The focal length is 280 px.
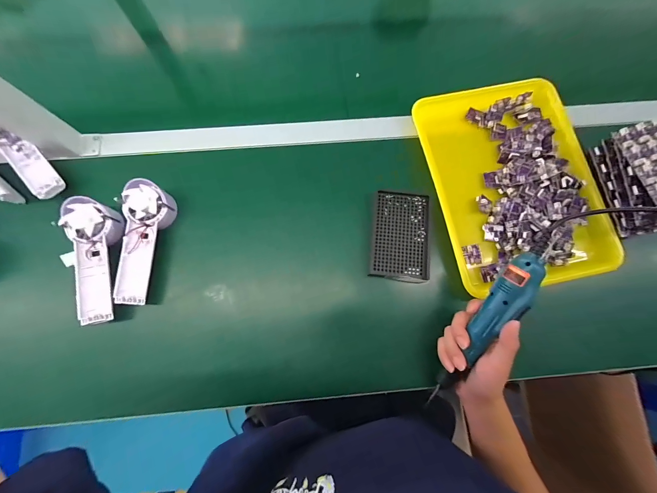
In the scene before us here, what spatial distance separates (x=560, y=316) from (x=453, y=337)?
0.715m

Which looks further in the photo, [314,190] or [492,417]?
[314,190]

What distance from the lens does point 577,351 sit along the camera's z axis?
0.827 m

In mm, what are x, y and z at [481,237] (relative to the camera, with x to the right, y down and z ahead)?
(243, -15, 441)

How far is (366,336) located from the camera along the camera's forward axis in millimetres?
510

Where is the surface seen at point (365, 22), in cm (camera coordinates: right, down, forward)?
(15.5, -95.0, 118.5)

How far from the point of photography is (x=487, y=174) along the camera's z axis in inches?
18.12

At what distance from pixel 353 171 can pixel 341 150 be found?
4.2 cm

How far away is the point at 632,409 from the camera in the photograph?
0.612 m

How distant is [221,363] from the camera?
47.7 cm

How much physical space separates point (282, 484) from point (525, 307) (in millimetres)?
306

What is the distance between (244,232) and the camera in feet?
1.735

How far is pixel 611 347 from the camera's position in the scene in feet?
2.444

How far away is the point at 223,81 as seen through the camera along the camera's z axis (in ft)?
2.871

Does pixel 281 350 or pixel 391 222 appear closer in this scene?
pixel 391 222

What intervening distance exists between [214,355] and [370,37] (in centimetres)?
140.4

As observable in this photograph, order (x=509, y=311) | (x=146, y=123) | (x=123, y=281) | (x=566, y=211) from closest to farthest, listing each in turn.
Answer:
(x=509, y=311)
(x=123, y=281)
(x=566, y=211)
(x=146, y=123)

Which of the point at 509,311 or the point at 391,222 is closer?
the point at 509,311

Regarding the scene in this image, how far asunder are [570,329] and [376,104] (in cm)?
133.5

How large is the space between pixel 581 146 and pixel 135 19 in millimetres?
980

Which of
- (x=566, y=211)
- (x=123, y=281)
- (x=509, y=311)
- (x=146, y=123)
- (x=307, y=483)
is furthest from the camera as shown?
(x=146, y=123)

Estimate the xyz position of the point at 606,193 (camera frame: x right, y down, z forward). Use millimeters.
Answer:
(431, -83, 432)

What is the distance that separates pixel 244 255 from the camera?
0.530 meters
